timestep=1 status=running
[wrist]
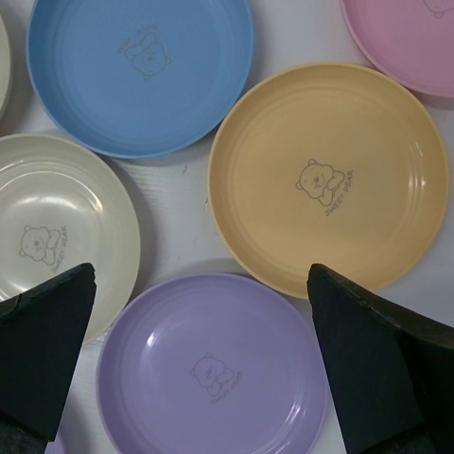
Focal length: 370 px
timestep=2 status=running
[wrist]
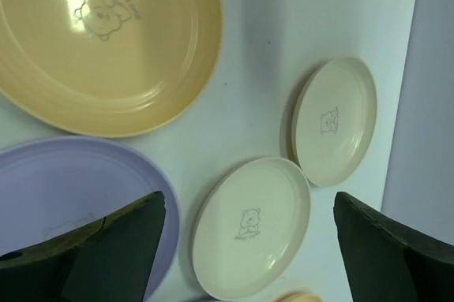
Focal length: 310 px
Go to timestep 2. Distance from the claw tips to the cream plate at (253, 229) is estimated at 0.285 meters.
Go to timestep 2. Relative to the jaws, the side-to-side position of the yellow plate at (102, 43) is 0.125 meters left.
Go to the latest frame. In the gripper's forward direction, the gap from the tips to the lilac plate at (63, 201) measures 0.059 meters.
